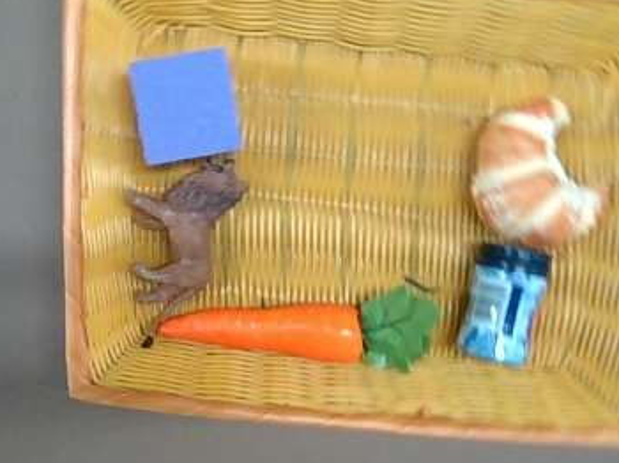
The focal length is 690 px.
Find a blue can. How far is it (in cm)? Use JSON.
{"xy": [510, 278], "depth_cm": 44.9}
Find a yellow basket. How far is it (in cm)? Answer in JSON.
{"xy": [374, 66], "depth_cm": 46.7}
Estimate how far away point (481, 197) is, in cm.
45.3
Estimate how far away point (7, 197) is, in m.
0.483
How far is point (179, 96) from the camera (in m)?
0.407
